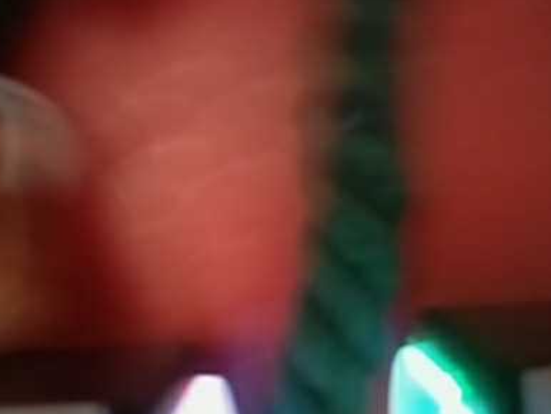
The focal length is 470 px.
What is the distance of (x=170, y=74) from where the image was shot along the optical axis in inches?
2.72

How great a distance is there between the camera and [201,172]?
0.067 m

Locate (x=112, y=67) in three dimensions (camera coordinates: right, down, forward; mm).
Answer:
(-24, -20, 69)

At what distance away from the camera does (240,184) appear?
66 millimetres

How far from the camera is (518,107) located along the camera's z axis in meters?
0.062

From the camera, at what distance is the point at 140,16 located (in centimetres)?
7.0

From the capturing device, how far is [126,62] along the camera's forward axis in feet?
0.228

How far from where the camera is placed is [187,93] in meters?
0.069

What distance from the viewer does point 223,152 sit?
0.067 meters

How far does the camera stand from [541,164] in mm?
61
